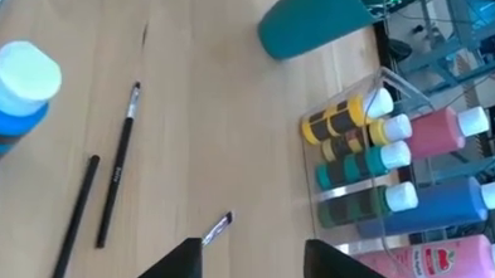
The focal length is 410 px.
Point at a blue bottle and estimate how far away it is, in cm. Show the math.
Location: (457, 201)
Edges: (430, 186), (437, 228)
Apparent size = √((437 - 430)² + (228 - 186)²) = 43 px
True size ≈ 4.8 cm
Distance = focal length · true size / apparent size = 410 · 4.8 / 43 = 45.8 cm
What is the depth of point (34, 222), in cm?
25.5
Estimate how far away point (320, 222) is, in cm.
46.9
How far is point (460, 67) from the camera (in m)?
3.45
